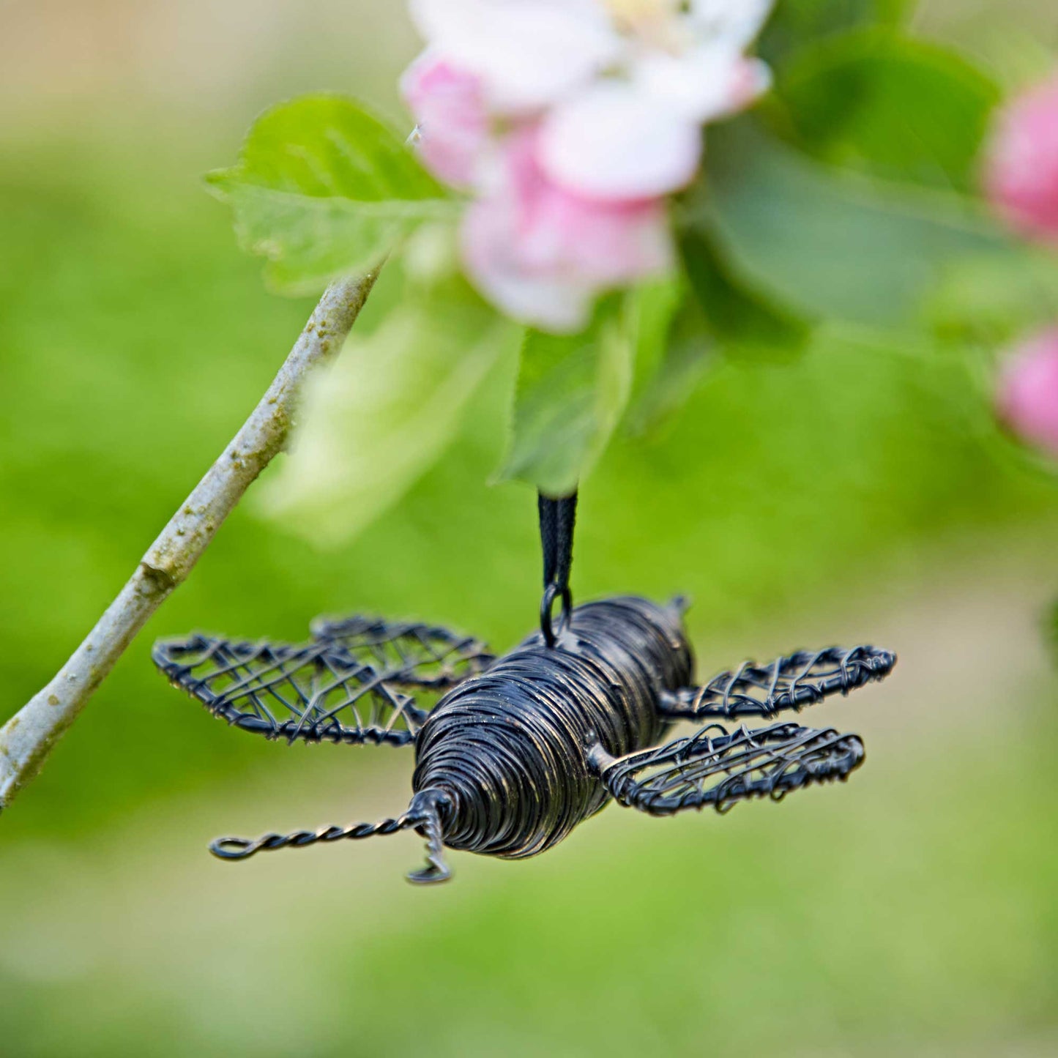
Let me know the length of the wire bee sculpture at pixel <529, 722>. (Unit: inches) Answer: 4.2
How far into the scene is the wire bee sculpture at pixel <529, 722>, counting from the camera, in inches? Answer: 10.7
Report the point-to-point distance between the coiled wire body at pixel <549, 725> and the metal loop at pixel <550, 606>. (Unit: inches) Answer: 0.9
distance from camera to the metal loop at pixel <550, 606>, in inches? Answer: 11.4
